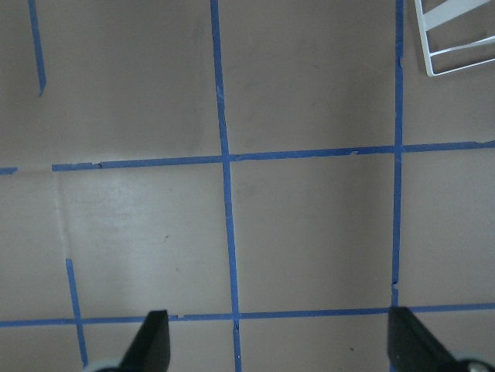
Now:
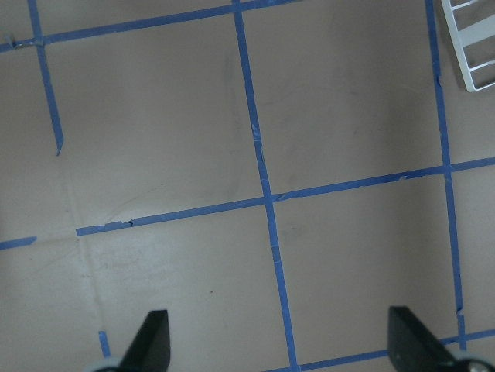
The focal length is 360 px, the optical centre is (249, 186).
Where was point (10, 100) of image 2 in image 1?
[1, 41]
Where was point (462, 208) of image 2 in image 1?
[409, 188]
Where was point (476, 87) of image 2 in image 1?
[435, 72]
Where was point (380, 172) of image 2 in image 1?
[333, 145]
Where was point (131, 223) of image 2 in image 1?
[100, 165]
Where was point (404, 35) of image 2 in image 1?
[371, 14]
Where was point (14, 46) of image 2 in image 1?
out of view
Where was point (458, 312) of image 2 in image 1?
[393, 286]
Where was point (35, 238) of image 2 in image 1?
[16, 168]
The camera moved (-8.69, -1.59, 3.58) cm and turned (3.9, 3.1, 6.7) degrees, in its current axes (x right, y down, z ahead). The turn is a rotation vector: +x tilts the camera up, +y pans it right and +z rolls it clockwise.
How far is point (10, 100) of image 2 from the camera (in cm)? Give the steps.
Match in image 1: (1, 41)
Lens distortion: small
Corrected for the turn = (1, 41) rotated by (-3.9, -3.1, -6.7) degrees = (-37, 95)
Parallax in x = -37 - 10 = -47 px
Pixels from centre = -37 - 249 = -286 px
Depth = (focal length * move right - pixels from centre * move ahead) / parallax = (360 * (-8.69) - (-286) * 3.58) / (-47) = (-3128.4 - (-1023.88)) / (-47) = -2104.52 / (-47) = 44.8 cm
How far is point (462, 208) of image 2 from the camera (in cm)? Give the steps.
Match in image 1: (409, 188)
Lens distortion: small
Corrected for the turn = (409, 188) rotated by (-3.9, -3.1, -6.7) degrees = (387, 195)
Parallax in x = 387 - 462 = -75 px
Pixels from centre = 387 - 249 = 138 px
Depth = (focal length * move right - pixels from centre * move ahead) / parallax = (360 * (-8.69) - 138 * 3.58) / (-75) = (-3128.4 - 494.04) / (-75) = -3622.44 / (-75) = 48.3 cm
